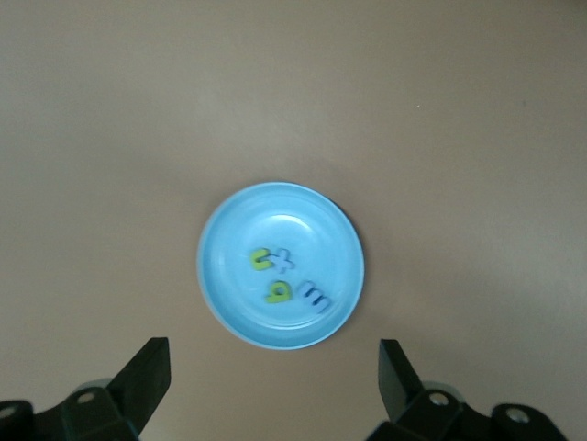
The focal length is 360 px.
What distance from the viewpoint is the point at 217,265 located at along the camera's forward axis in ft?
1.471

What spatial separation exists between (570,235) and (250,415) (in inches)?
17.22

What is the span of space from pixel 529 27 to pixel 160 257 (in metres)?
0.508

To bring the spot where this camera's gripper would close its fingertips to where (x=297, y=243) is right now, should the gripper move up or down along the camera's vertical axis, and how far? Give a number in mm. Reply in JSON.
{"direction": "up", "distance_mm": 39}

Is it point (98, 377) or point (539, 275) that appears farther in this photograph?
point (98, 377)

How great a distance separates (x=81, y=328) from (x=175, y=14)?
1.455 ft

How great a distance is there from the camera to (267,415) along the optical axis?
18.13 inches

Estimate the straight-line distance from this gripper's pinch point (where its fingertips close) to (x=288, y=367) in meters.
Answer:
0.310

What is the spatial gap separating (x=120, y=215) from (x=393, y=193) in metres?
0.357

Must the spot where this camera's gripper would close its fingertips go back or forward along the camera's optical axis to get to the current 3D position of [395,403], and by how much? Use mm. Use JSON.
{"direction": "back", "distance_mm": 39}

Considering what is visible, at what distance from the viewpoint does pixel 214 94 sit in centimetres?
44.3

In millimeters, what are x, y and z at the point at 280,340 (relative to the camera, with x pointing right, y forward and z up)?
(-20, 434, -141)

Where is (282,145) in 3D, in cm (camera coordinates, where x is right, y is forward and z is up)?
(-1.6, 43.2, 9.6)

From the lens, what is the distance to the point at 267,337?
17.18 inches

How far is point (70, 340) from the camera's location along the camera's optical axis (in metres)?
0.505

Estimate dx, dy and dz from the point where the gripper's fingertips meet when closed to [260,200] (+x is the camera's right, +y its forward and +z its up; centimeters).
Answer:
(-3.4, 26.8, 9.1)

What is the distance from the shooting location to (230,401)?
46.8 centimetres

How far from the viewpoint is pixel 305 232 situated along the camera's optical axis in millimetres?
432

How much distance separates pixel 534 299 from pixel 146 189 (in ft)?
1.601

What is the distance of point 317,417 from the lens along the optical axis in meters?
0.448

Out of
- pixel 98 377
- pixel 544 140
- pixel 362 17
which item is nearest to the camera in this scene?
pixel 544 140

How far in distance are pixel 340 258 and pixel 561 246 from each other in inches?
9.49

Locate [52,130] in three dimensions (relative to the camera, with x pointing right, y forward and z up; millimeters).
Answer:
(-337, 487, 129)

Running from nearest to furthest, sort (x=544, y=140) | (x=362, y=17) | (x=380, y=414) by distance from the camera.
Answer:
(x=544, y=140)
(x=362, y=17)
(x=380, y=414)

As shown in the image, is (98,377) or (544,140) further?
(98,377)

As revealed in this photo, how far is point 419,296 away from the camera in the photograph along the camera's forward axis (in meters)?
0.416
